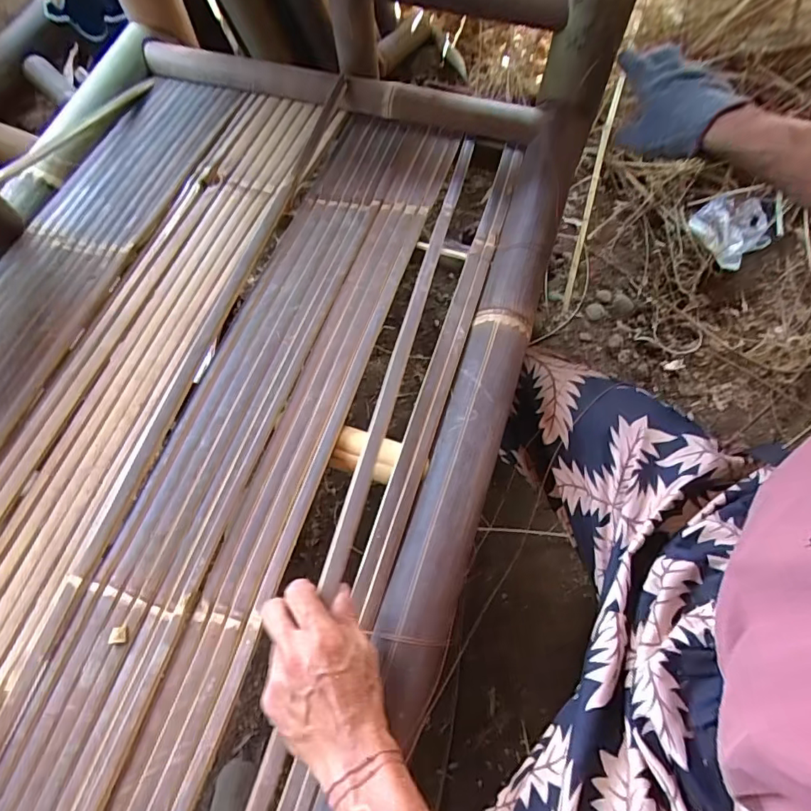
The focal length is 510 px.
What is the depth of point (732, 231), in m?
0.93
